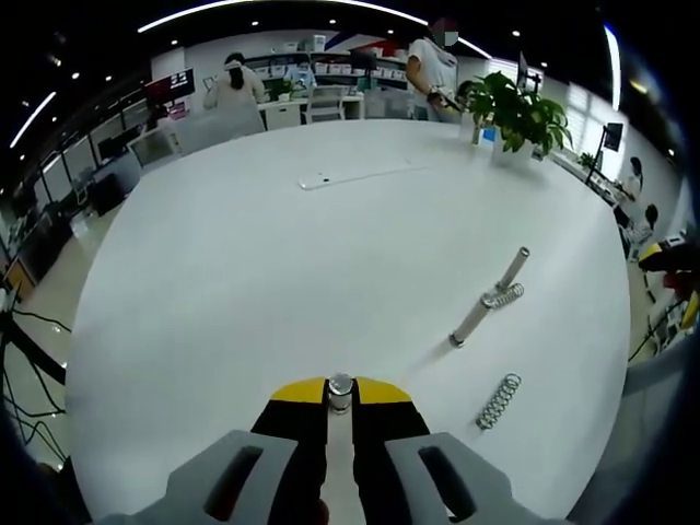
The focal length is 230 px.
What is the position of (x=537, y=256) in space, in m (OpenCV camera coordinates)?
(0.293, -0.026, 0.259)

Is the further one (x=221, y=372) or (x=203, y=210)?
(x=203, y=210)

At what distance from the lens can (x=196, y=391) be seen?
0.142m

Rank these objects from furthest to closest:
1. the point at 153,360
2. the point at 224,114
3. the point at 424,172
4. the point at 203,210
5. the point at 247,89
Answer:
the point at 247,89 → the point at 224,114 → the point at 424,172 → the point at 203,210 → the point at 153,360

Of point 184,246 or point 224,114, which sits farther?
point 224,114

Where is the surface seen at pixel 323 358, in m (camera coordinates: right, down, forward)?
(-0.016, 0.066, 0.171)

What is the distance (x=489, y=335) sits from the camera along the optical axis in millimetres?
179

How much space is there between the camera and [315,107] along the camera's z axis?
7.469 ft

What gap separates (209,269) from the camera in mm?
236

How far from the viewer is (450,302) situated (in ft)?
0.677

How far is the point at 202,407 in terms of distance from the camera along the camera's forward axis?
0.437 ft

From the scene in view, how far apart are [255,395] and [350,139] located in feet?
2.234

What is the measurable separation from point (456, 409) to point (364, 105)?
307.3 centimetres

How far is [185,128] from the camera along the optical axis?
0.676m

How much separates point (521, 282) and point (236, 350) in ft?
1.037

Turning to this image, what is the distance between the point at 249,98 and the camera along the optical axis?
160.9 centimetres

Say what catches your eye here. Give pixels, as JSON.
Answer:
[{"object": "short metal pin", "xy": [340, 387]}]

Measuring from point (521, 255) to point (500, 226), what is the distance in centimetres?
15.9
